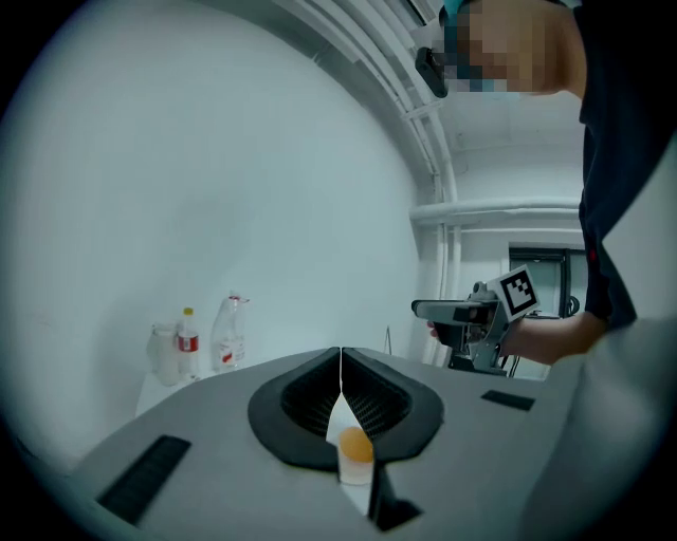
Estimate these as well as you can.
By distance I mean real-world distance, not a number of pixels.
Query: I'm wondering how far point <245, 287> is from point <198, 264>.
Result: Best guess: 7.4 inches.
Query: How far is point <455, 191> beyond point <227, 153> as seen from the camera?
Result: About 39.9 inches further away.
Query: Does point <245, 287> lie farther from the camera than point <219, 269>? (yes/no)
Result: yes
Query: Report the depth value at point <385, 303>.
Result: It's roughly 54.8 inches from the lens.
